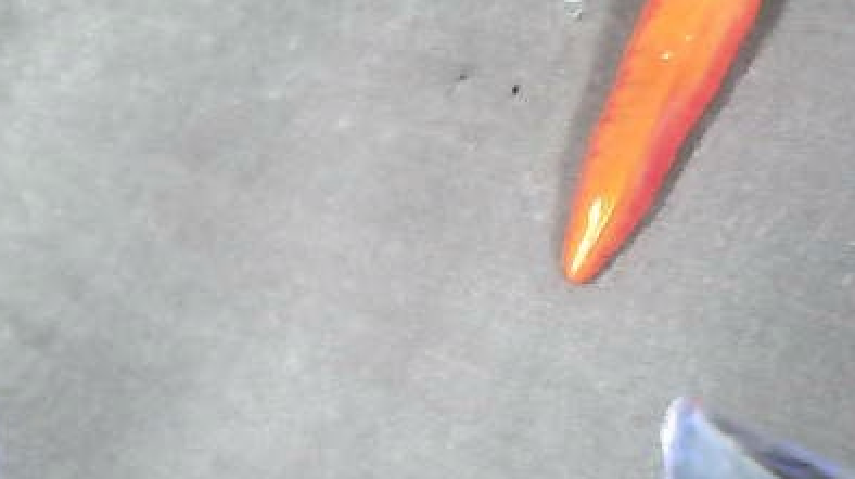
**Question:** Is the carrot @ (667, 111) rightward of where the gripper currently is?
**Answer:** Yes

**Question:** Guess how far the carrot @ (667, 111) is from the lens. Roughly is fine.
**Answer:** 36 cm

